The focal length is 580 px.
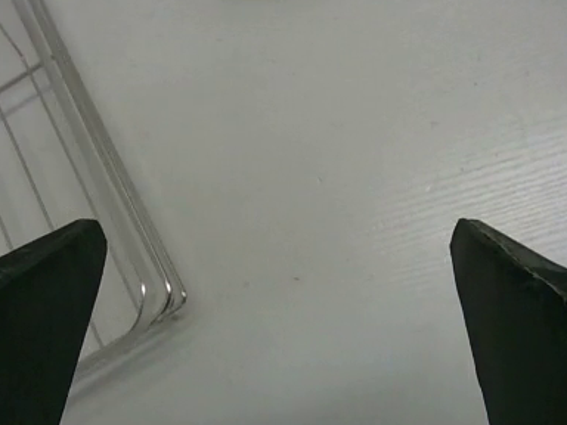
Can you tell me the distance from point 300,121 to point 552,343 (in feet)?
0.938

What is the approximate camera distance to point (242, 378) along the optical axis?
1.138 feet

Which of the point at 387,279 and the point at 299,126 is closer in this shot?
the point at 387,279

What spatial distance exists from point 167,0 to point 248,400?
272mm

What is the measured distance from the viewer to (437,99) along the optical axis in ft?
1.142

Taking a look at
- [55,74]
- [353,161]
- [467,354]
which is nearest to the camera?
[467,354]

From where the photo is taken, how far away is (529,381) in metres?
0.102

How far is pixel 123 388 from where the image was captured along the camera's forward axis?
36.0cm

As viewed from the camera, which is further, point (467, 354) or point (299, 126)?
point (299, 126)

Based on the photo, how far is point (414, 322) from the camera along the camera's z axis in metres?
0.331

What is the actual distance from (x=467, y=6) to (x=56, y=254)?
12.38 inches

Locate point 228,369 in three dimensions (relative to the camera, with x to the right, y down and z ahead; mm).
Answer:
(-33, 91, 349)

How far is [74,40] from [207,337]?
23.1cm

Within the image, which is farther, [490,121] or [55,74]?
[55,74]

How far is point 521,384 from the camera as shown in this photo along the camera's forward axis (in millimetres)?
106

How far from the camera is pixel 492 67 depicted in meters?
0.344

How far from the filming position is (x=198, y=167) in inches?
14.74

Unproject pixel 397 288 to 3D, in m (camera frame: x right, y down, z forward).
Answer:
(0.065, 0.042, 0.336)

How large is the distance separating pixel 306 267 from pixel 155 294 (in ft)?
0.315

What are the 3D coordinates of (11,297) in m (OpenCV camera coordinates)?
(-0.049, 0.015, 0.105)

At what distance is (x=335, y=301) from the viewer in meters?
0.342

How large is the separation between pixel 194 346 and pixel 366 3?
242mm

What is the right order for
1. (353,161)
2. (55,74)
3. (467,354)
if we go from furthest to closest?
(55,74)
(353,161)
(467,354)
